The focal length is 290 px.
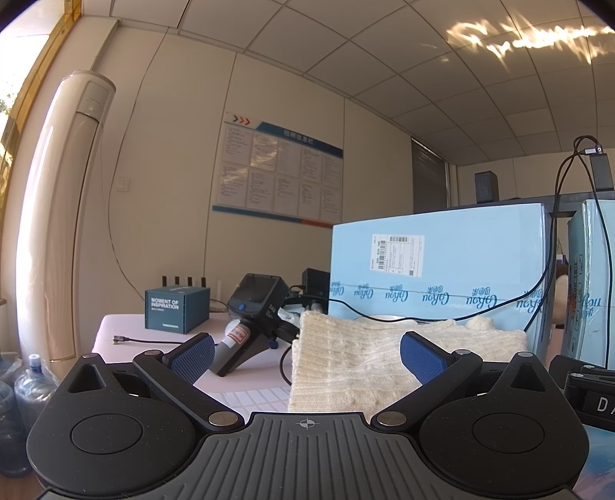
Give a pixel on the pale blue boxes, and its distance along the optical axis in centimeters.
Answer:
[442,269], 44.6 centimeters

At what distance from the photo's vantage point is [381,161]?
290.1 cm

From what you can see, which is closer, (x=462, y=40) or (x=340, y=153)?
(x=462, y=40)

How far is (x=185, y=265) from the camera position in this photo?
1.77 m

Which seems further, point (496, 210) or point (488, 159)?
point (488, 159)

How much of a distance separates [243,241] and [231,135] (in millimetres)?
805

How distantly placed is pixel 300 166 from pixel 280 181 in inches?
10.00

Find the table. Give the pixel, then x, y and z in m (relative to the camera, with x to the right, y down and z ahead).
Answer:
(123, 327), at (-0.446, 0.150, 0.578)

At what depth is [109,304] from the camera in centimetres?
146.4

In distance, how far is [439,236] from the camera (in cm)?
45.3

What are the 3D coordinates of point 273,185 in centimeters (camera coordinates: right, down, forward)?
(-27.4, -61.7, 215.5)

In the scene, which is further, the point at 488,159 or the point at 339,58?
the point at 488,159

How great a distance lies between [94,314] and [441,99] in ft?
11.34

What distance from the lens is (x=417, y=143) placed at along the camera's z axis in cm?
336.3

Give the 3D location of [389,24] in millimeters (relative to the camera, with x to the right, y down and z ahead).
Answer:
(582, -1742, 1465)

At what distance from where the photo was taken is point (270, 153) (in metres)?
2.13

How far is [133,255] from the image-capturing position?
1.56 meters

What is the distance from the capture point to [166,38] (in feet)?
4.93

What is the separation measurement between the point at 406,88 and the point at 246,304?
2.74 m
